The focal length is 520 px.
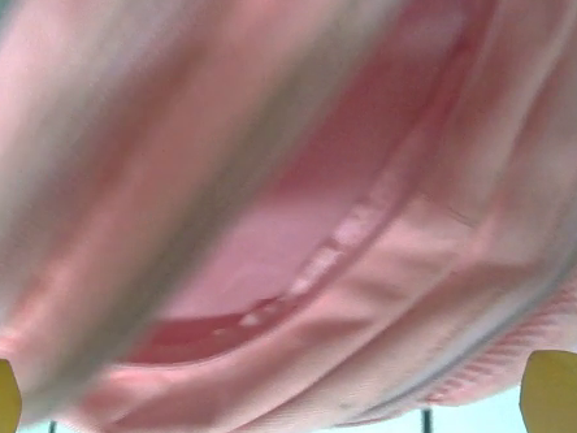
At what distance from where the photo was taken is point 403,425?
233mm

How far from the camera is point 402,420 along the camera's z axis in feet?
0.767

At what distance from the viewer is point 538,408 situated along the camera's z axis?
3.63 inches

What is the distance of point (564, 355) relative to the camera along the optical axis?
0.290 feet
